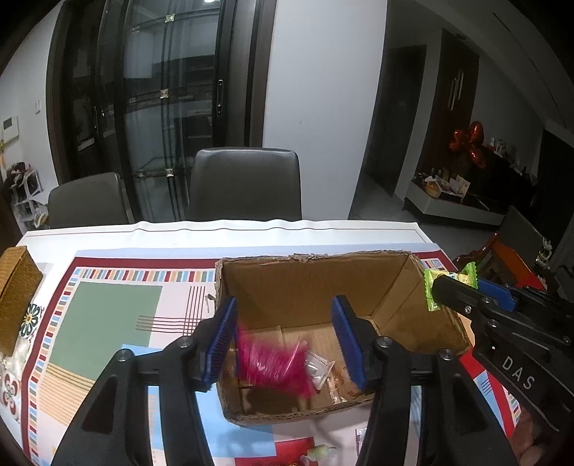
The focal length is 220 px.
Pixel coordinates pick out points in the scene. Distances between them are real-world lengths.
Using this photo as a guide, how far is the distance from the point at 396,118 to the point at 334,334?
9.659ft

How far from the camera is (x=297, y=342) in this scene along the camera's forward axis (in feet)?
0.949

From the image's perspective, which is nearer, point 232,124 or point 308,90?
point 308,90

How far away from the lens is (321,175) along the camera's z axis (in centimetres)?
121.9

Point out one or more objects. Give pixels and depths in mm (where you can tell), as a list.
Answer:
- open cardboard box (311, 260): 222 mm
- blurred pink packet (273, 366)
- green snack packet (430, 283): 126 mm
- woven yellow box (16, 298)

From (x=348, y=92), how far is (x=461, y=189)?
192.2 cm

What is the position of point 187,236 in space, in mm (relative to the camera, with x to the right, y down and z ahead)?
(-218, -18, 465)

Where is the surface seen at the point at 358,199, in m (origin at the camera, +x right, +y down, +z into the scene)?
(0.835, -0.494, 2.351)

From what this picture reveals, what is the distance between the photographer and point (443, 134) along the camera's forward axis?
5.546 feet

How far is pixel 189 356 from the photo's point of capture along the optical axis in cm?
6.3

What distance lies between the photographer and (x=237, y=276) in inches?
8.57

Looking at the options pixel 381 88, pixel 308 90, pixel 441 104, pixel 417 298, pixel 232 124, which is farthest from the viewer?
pixel 381 88

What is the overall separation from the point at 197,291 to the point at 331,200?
3.710ft

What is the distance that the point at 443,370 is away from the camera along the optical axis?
0.049m

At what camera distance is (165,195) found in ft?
4.286

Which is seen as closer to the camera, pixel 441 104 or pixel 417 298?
pixel 417 298

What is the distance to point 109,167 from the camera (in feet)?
3.678

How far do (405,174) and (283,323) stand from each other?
256.0 cm
